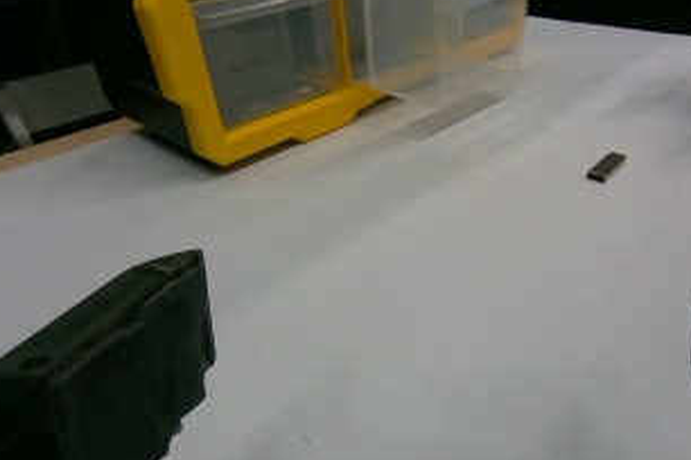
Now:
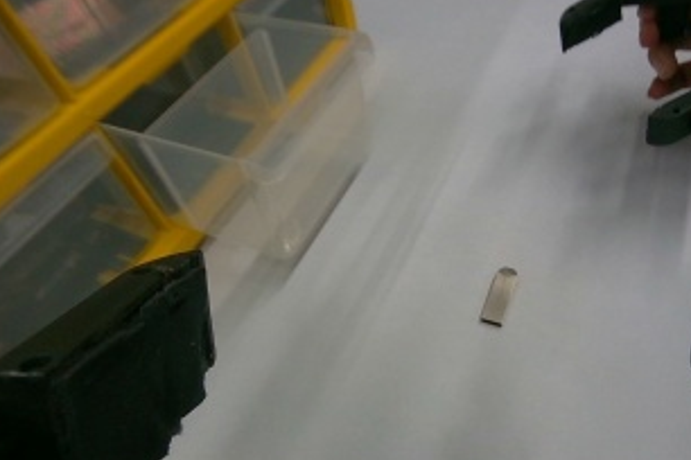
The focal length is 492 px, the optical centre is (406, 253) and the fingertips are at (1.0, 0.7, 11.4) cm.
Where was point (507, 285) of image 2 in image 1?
[615, 162]
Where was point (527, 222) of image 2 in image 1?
[643, 136]
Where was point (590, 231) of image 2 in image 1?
out of view
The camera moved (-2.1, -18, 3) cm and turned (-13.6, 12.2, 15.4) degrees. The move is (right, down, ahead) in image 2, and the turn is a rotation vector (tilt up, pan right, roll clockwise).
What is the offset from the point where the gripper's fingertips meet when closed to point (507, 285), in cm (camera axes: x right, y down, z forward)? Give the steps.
Same point in image 1: (615, 162)
Lens distortion: small
Corrected for the turn = (615, 162) rotated by (13.6, -12.2, -15.4) degrees = (466, 3)
Disparity in y = 3 - 285 = -282 px
Pixels from centre = 3 - 253 = -250 px
Depth = (focal length * move down - pixels from centre * move ahead) / disparity = (492 * (-18) - (-250) * 3) / (-282) = (-8856 - (-750)) / (-282) = -8106 / (-282) = 28.7 cm
Right of the camera = (x - centre x) * depth / focal length = (507 - 406) * 28.7 / 492 = 5.9 cm
Down from the camera = (y - centre y) * depth / focal length = (285 - 253) * 28.7 / 492 = 1.9 cm
From the fingertips = (right, down, depth) - fingertips = (5.9, 1.9, 28.7) - (1.0, 0.7, 11.4) = (4.9, 1.2, 17.3) cm
Between the fingers? no
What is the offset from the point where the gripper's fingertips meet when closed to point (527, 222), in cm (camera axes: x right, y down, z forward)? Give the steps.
Same point in image 1: (643, 136)
Lens distortion: small
Corrected for the turn = (643, 136) rotated by (13.6, -12.2, -15.4) degrees = (487, -32)
Disparity in y = -32 - 222 = -254 px
Pixels from centre = -32 - 253 = -285 px
Depth = (focal length * move down - pixels from centre * move ahead) / disparity = (492 * (-18) - (-285) * 3) / (-254) = (-8856 - (-855)) / (-254) = -8001 / (-254) = 31.5 cm
Right of the camera = (x - centre x) * depth / focal length = (527 - 406) * 31.5 / 492 = 7.7 cm
Down from the camera = (y - centre y) * depth / focal length = (222 - 253) * 31.5 / 492 = -2.0 cm
From the fingertips = (right, down, depth) - fingertips = (7.7, -2.0, 31.5) - (1.0, 0.7, 11.4) = (6.7, -2.7, 20.1) cm
Between the fingers? no
